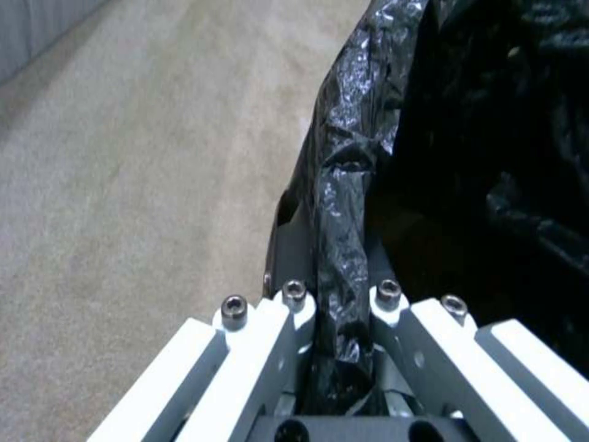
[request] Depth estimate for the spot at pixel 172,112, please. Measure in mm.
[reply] 604
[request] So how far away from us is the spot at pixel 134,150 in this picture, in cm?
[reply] 53.0
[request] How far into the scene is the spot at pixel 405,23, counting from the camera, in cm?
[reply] 11.1
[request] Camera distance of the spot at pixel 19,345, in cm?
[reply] 34.9
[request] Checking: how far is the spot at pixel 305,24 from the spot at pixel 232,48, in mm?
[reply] 329
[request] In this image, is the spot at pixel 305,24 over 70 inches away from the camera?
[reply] No.
